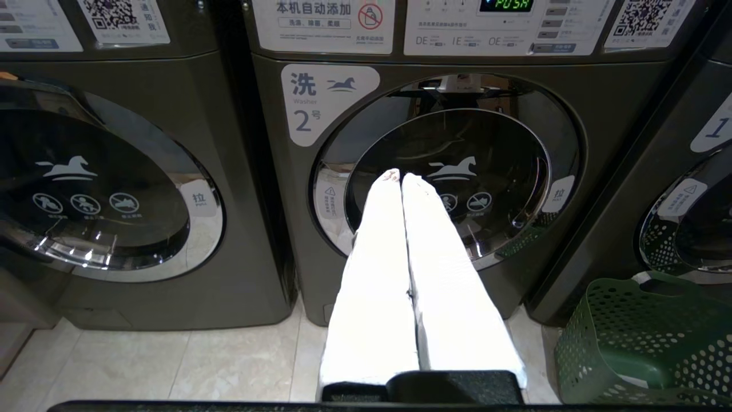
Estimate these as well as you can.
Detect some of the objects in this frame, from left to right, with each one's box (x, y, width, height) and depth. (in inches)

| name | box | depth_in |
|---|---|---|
| dark gray washing machine | [0, 0, 296, 330] | 29.8 |
| dark gray washing machine | [243, 0, 463, 325] | 24.9 |
| dark gray washing machine | [527, 4, 205, 321] | 30.6 |
| green plastic basket | [555, 272, 177, 134] | 43.3 |

